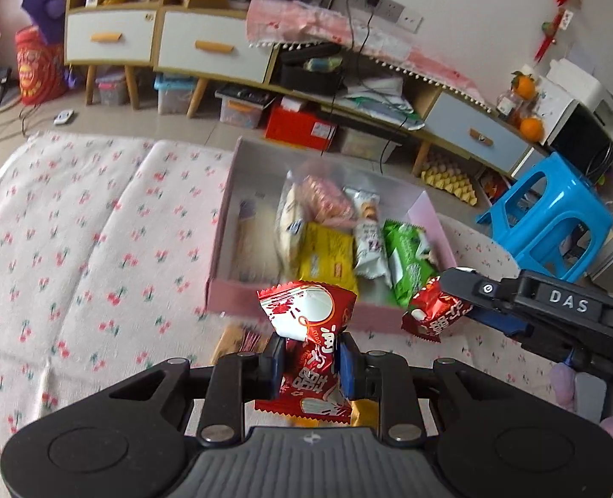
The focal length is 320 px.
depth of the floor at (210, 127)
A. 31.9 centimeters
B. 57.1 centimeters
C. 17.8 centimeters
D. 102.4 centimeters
D
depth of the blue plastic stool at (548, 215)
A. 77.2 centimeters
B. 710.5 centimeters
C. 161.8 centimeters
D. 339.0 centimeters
A
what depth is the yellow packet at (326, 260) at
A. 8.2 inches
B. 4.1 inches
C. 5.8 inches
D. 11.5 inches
D
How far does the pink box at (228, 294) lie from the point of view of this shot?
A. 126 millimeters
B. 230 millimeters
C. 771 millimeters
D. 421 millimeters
B
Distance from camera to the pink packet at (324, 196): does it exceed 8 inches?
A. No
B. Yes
B
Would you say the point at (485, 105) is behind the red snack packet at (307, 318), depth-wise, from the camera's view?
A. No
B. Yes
B
